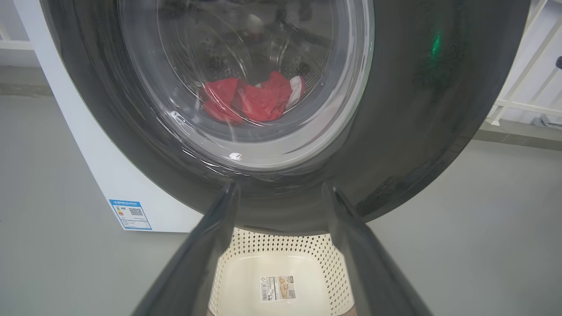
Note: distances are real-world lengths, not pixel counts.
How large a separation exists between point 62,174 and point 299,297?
0.81 meters

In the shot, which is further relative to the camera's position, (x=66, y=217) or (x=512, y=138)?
(x=512, y=138)

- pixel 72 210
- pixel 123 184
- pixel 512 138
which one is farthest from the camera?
pixel 512 138

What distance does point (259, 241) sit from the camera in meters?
0.51

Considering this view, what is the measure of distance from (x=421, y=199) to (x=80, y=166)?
117.9 centimetres

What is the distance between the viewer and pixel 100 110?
0.941 ft

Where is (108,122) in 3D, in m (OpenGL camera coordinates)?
(-0.242, 0.043, -0.293)

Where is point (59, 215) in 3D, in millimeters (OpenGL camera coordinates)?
(-595, -169, -544)

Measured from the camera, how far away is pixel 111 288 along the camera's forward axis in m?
0.43

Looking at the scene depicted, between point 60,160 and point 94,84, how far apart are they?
680 millimetres

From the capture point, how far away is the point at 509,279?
1.719 ft

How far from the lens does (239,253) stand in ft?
1.65

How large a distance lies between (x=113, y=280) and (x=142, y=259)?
0.206 ft

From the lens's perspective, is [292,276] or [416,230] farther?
[416,230]

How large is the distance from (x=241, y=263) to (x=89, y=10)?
516 millimetres

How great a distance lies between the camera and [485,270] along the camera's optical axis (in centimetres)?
54.3

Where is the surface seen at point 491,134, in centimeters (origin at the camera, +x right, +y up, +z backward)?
(117.5, 10.6, -112.4)

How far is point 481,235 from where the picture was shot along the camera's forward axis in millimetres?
639

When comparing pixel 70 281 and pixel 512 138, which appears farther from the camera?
pixel 512 138

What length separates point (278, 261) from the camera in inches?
19.78

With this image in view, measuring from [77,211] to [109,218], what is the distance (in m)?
0.10

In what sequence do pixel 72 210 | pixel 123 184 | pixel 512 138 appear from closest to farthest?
1. pixel 123 184
2. pixel 72 210
3. pixel 512 138

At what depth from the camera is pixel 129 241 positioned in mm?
515
